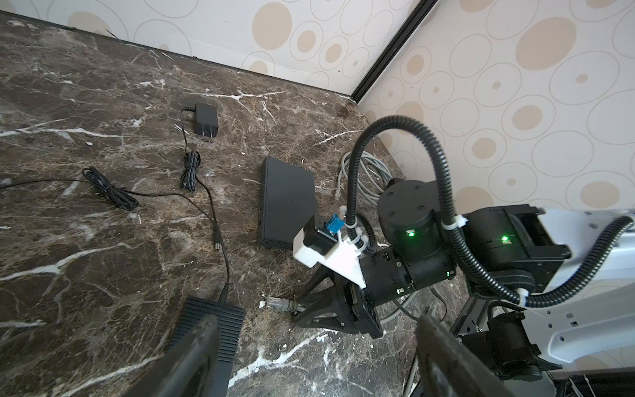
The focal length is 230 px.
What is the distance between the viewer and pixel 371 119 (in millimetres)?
907

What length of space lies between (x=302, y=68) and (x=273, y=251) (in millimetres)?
567

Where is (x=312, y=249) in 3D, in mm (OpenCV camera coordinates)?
(-5, 49, 245)

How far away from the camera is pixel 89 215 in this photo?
265 millimetres

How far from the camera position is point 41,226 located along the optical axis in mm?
240

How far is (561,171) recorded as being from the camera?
0.566m

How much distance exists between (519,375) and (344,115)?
683mm

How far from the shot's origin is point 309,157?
54.1 centimetres

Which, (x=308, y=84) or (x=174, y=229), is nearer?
(x=174, y=229)

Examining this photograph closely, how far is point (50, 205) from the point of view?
25.2 centimetres

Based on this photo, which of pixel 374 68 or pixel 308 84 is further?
pixel 374 68

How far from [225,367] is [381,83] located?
90.2 centimetres

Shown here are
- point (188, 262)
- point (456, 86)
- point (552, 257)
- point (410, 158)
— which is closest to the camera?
point (552, 257)

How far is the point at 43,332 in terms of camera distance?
0.206 meters

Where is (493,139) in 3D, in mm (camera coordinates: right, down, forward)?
(494, -155, 651)

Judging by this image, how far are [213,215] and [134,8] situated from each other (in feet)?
1.308

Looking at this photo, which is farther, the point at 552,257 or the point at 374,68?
the point at 374,68

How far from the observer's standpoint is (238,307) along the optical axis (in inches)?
10.83

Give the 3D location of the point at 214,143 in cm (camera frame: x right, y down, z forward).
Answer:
(-18.2, -9.2, 41.4)

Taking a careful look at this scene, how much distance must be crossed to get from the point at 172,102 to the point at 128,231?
0.235 m

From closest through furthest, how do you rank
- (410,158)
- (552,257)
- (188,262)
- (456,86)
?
1. (552,257)
2. (188,262)
3. (456,86)
4. (410,158)

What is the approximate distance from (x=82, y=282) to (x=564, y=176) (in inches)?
35.66

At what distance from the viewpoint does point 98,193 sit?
0.281 meters
